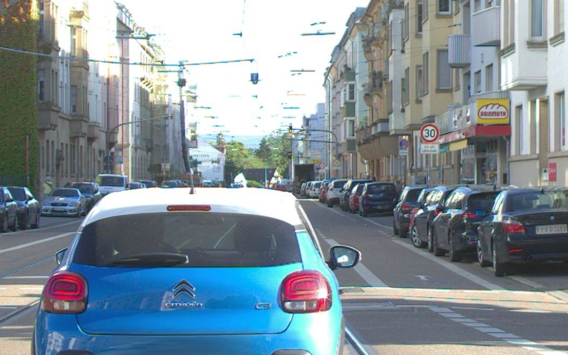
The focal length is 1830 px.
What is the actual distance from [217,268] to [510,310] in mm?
13392

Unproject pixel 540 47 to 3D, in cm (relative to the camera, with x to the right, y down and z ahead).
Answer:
(719, -363, 5144)

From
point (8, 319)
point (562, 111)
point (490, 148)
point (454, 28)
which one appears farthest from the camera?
point (454, 28)

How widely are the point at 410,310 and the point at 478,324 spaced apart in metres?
1.92

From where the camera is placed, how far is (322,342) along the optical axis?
9361 millimetres

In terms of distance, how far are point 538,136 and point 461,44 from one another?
796 inches

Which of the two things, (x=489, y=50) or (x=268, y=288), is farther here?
(x=489, y=50)

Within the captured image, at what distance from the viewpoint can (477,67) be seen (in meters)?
74.4

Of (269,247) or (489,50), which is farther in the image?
(489,50)

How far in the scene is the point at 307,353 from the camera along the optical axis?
365 inches

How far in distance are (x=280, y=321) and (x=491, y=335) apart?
9829 mm

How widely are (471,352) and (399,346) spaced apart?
0.78 m

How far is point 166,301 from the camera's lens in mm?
9350

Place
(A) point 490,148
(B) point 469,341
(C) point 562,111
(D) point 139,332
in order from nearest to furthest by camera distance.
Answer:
(D) point 139,332 → (B) point 469,341 → (C) point 562,111 → (A) point 490,148

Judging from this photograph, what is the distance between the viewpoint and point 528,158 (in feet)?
193

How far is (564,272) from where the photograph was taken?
31682 mm

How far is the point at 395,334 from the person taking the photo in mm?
18651

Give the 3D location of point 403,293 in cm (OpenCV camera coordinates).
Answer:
(167, 161, 2564)

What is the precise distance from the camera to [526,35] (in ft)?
175

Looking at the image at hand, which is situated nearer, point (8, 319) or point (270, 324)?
point (270, 324)

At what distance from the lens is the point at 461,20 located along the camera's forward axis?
78.1 m

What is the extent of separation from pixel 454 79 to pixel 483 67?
552 centimetres

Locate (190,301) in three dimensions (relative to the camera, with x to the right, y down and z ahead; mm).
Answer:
(-470, 618, 9239)
